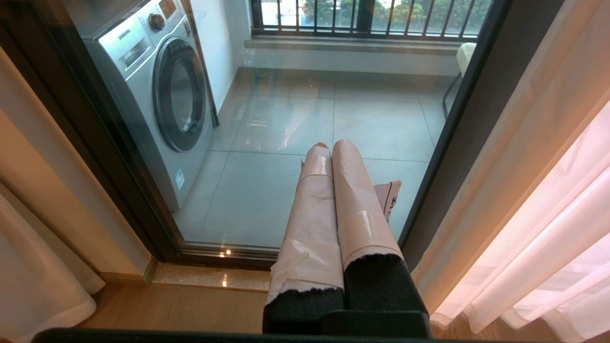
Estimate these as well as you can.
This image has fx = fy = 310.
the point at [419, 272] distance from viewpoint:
130.6 centimeters.
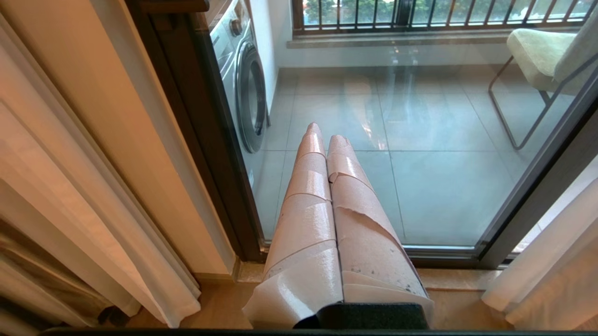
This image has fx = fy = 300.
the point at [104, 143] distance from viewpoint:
68.1 centimeters.
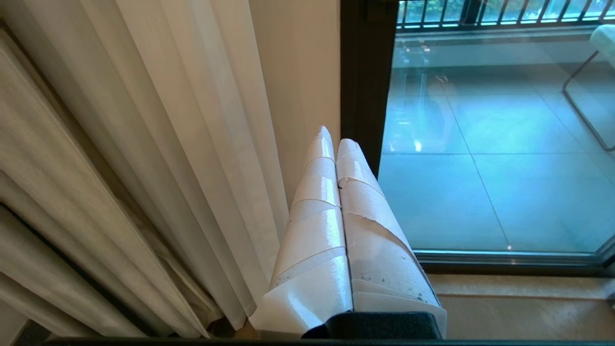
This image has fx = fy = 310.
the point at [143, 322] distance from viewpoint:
74.1 centimeters.
